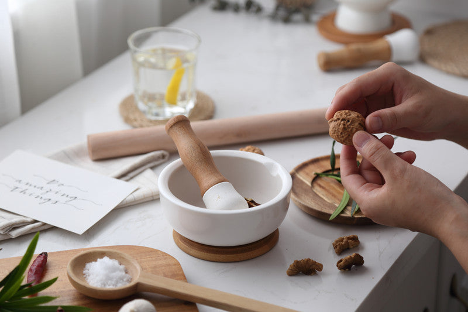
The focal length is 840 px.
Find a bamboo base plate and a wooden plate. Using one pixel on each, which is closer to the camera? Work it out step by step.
Bamboo base plate: pixel (226, 251), depth ≈ 76.4 cm
Wooden plate: pixel (354, 38), depth ≈ 123.9 cm
Comparison: 76.4 < 123.9
Answer: bamboo base plate
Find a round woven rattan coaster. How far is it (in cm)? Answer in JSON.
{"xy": [142, 121], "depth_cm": 99.2}
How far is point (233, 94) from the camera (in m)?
1.08
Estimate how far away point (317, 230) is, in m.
0.81
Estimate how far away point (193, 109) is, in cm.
103.1
